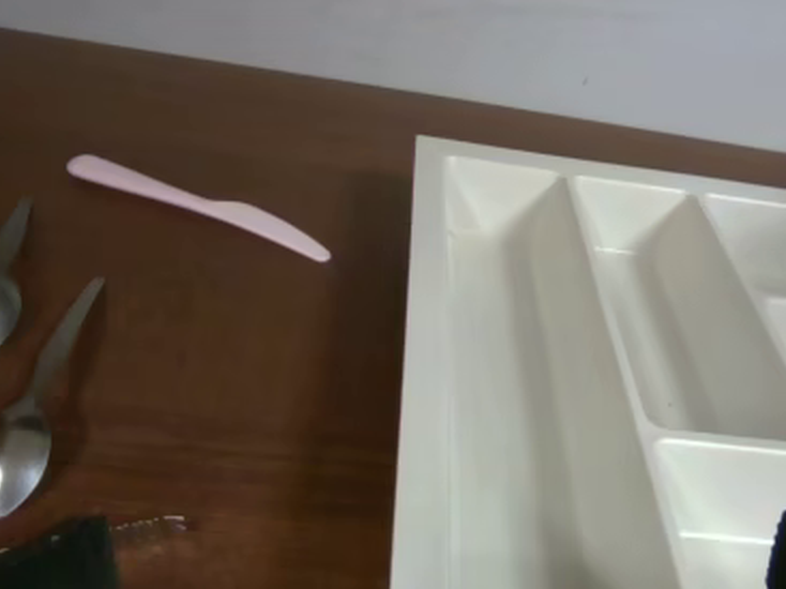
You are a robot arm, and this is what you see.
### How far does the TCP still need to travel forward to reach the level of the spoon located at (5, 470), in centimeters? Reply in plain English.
12.7 centimetres from the fingertips.

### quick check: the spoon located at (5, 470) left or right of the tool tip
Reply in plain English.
I'd say left.

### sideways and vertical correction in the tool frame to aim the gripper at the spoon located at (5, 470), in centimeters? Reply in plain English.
Shift 16.0 centimetres left and 9.2 centimetres down.

